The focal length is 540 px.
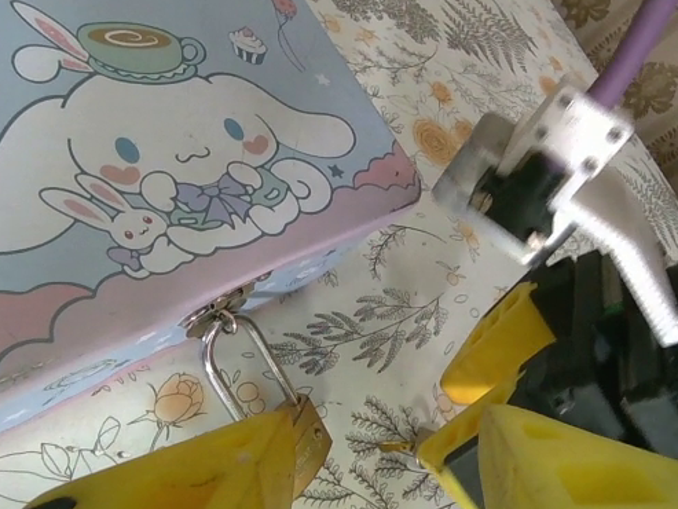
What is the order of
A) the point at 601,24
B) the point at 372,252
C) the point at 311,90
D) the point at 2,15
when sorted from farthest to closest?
1. the point at 601,24
2. the point at 372,252
3. the point at 311,90
4. the point at 2,15

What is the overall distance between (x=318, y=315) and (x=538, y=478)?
7.19 inches

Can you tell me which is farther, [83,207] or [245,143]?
[245,143]

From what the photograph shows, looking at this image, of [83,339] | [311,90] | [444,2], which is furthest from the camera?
[444,2]

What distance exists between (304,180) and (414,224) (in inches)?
5.63

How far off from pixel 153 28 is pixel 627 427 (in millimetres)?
181

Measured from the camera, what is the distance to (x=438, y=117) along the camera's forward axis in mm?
370

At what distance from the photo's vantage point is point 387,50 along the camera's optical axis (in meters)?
0.375

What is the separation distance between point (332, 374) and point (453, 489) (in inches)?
3.06

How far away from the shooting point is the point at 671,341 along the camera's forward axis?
142 mm

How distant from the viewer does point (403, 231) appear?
0.299 m

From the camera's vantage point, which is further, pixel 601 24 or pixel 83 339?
pixel 601 24

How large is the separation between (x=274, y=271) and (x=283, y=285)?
0.143 feet

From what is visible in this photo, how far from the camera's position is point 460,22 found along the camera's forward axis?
458mm

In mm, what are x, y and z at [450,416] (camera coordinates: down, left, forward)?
(78, -54, 258)

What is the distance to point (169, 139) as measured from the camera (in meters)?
0.155

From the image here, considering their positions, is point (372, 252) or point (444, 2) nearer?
point (372, 252)

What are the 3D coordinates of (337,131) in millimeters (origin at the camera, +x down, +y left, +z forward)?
(-45, 0, 193)

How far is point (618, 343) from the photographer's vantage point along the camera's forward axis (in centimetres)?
15.1

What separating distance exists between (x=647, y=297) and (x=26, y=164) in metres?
0.159

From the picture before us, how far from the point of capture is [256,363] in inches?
8.63

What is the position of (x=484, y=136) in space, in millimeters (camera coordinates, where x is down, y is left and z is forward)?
(-31, -39, 139)

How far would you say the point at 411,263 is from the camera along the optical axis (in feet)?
0.954
